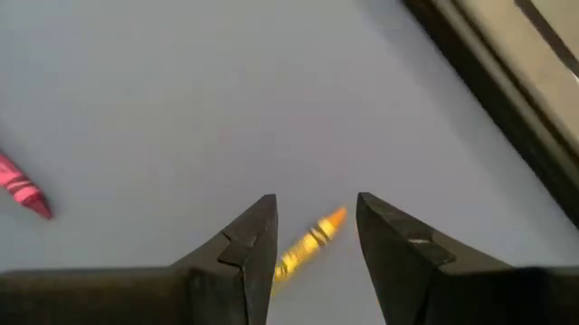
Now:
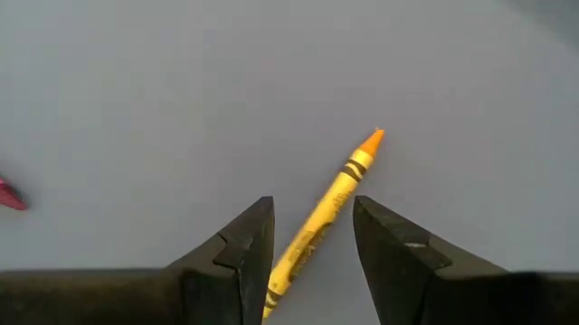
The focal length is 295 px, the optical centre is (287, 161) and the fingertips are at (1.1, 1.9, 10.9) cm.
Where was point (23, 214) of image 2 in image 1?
[50, 221]
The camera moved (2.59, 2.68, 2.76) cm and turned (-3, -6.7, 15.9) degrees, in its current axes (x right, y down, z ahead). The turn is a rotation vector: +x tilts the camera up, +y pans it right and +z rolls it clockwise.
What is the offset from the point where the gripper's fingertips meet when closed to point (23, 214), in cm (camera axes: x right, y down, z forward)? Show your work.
Same point in image 1: (50, 221)
Lens distortion: small
Without the rotation = (50, 221) rotated by (3, 6.7, -15.9) degrees = (125, 254)
Disparity in x = 125 - 23 = 102 px
Pixels from centre = 125 - 287 = -162 px
Depth = (focal length * move right - pixels from centre * move ahead) / disparity = (295 * 2.59 - (-162) * 2.76) / 102 = (764.05 - (-447.12)) / 102 = 1211.17 / 102 = 11.9 cm
Right of the camera ≈ -10.8 cm
Down from the camera ≈ 2.2 cm
From the fingertips = (right, down, depth) - fingertips = (-10.8, 2.2, 11.9) - (1.1, 1.9, 10.9) = (-11.9, 0.3, 1.0) cm
Between the fingers? no
